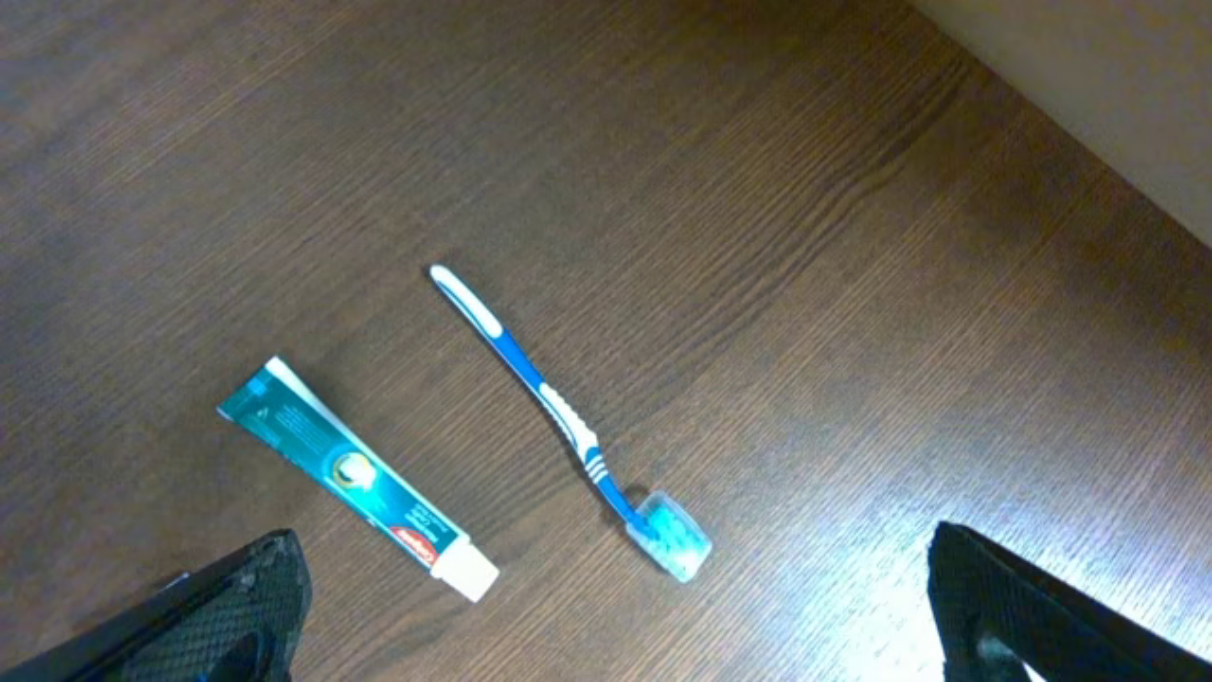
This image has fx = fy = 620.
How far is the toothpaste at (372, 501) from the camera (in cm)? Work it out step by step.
True span: about 14.5 cm
Edge pixels: (246, 383), (477, 600)
Apparent span = sqrt((477 - 246)^2 + (600 - 383)^2) = 317 px
Distance from the camera = focal length * true span / apparent span = 620 * 14.5 / 317 = 28.4 cm
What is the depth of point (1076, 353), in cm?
31.9
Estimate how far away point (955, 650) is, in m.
0.09
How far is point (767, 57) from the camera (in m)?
0.35
